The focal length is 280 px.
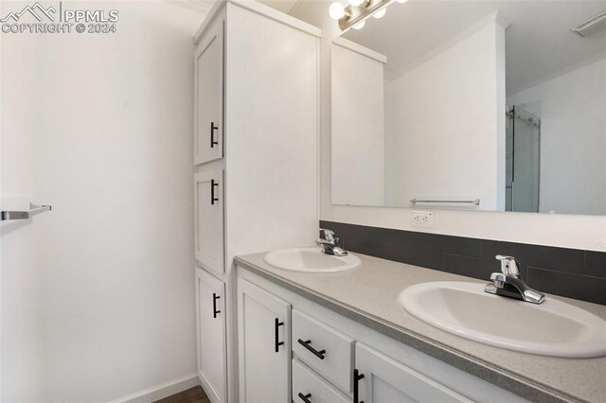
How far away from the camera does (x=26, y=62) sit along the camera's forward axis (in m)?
1.28

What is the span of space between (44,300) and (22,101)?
991 mm

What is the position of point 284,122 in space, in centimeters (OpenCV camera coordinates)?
(-11, -46, 164)

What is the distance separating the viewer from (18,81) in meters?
1.16

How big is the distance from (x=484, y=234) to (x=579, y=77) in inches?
22.2

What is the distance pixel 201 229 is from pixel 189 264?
30cm

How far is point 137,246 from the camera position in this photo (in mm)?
1713

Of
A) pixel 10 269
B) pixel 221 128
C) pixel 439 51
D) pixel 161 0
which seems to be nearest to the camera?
pixel 10 269

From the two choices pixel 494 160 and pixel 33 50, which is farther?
pixel 33 50

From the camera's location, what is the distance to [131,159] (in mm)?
1692

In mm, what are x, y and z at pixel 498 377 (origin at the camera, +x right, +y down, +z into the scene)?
(349, 315, 506)

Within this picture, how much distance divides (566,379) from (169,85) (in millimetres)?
2126

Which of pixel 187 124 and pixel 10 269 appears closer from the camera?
pixel 10 269

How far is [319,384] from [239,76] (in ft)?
4.64

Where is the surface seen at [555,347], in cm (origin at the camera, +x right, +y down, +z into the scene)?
(49, 28, 55)

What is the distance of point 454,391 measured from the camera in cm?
58

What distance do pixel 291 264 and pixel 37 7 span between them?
6.21 ft

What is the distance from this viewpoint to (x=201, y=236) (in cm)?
175

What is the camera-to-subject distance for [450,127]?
3.81ft

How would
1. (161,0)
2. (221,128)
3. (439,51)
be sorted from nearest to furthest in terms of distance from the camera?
(439,51)
(221,128)
(161,0)

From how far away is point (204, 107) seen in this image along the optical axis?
168 centimetres

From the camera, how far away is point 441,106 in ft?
3.92

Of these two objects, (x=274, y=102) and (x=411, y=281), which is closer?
(x=411, y=281)
